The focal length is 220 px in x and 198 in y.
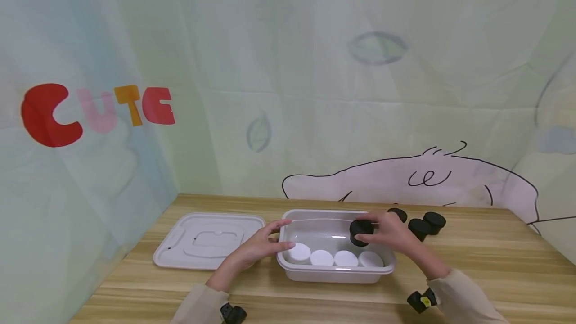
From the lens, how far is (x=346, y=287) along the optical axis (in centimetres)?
42.5

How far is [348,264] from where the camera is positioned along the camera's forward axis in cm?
42.9

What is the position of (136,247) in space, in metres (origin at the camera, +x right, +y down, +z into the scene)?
(-0.356, 0.211, 0.488)

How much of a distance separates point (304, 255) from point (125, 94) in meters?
0.510

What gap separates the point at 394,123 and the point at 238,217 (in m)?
0.472

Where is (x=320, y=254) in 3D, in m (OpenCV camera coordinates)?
(0.048, 0.208, 0.448)

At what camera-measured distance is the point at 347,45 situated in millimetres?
444

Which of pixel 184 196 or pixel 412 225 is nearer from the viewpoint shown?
pixel 412 225

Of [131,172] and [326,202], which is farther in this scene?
[326,202]

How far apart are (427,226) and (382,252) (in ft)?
0.562

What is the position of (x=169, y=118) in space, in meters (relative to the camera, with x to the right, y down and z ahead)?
(-0.311, -0.118, 0.538)

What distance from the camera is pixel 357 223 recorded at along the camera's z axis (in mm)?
473

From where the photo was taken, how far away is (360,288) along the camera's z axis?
1.393 ft

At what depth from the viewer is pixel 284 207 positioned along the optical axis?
0.639m

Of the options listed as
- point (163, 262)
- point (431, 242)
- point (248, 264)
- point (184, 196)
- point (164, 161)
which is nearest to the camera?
point (248, 264)

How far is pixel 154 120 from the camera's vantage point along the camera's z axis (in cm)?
52.9

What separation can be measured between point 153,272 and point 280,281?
259 mm

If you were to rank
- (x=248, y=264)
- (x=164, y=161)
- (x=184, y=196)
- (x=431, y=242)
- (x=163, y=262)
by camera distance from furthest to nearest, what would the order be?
(x=184, y=196) → (x=164, y=161) → (x=431, y=242) → (x=163, y=262) → (x=248, y=264)

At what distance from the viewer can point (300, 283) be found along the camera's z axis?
0.432m

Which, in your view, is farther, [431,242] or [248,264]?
[431,242]

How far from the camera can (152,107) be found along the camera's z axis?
20.35 inches

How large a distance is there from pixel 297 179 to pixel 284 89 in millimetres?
275

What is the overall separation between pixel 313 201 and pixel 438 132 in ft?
1.268
